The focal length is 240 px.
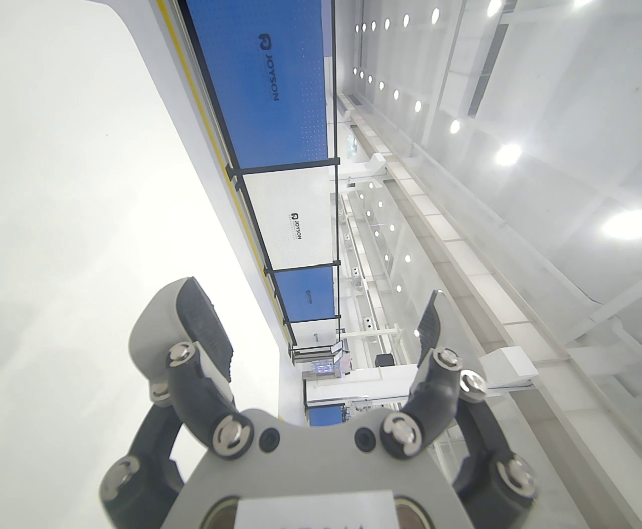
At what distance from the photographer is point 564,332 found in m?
2.751

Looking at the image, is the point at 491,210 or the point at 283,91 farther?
the point at 491,210

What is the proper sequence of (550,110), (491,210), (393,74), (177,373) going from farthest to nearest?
(393,74) → (491,210) → (550,110) → (177,373)

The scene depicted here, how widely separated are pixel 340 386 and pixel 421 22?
268.36 inches

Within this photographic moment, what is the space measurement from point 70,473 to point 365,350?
500.8cm

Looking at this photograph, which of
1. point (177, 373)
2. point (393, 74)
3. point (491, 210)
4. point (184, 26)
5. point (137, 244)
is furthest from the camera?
point (393, 74)

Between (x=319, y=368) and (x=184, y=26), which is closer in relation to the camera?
(x=184, y=26)

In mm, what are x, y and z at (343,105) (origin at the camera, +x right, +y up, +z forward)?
(827, 5455, 7060)

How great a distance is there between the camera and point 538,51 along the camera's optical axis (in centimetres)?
246.6

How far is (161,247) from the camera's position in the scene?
311 millimetres

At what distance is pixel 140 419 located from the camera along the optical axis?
24.8cm

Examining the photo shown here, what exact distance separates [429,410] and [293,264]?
2.937m

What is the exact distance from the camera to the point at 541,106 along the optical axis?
101.40 inches

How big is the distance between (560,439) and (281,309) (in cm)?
381.3

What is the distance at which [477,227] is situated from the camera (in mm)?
3770

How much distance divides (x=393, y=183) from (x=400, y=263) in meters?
2.067

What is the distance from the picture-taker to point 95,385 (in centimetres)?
20.3

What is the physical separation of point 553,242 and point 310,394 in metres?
4.080

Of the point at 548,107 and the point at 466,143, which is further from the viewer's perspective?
the point at 466,143

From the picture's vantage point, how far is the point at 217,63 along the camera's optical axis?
1.650 m

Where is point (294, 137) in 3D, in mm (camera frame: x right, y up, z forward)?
(-208, 1271, 2015)

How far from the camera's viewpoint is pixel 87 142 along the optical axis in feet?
0.711

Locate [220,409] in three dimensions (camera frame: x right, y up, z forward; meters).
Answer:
(-0.030, -0.040, 0.069)
